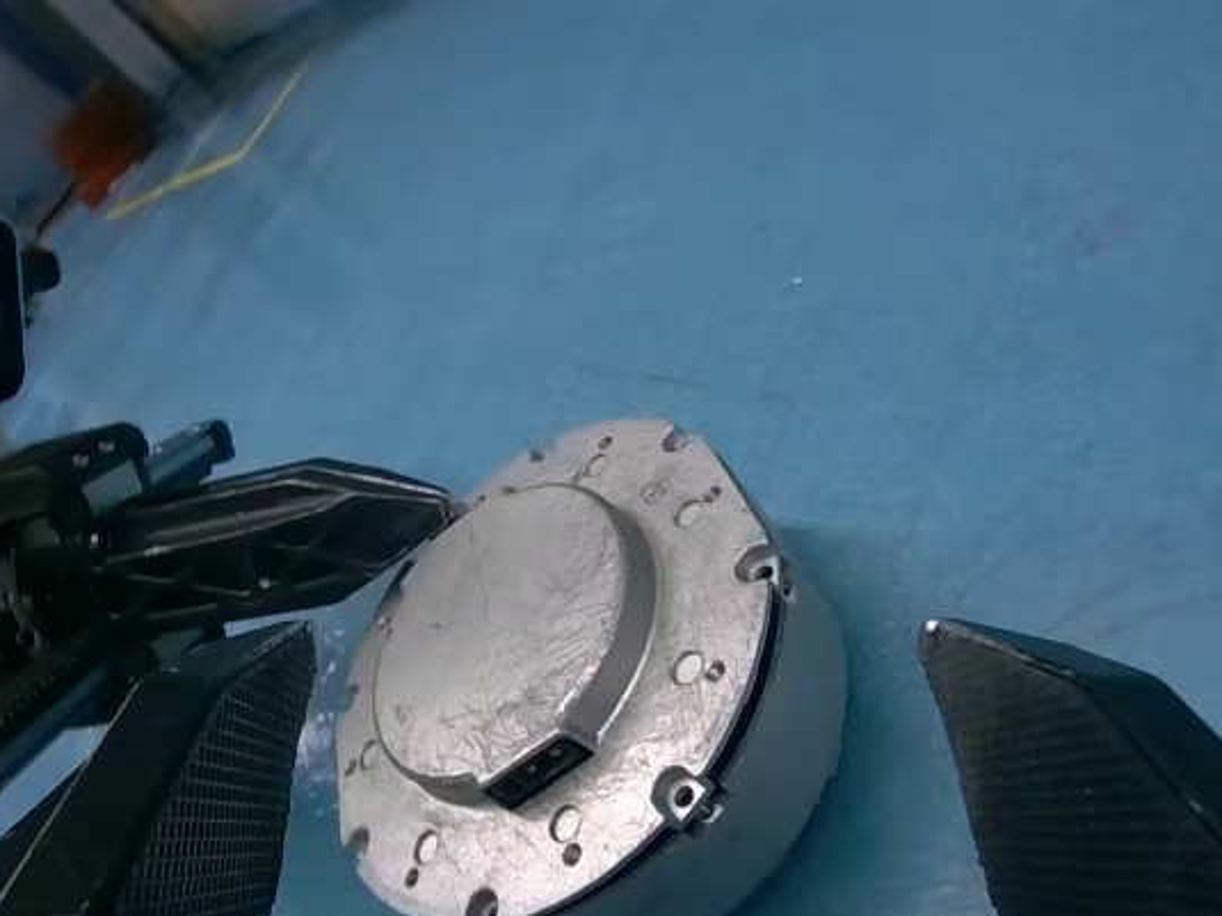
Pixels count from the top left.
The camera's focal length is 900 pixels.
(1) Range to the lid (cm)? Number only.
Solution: 15.5
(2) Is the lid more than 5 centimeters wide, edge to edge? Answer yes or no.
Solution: Yes
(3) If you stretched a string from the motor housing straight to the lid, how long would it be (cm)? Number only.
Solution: 4.4
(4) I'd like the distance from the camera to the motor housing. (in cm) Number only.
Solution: 13.1
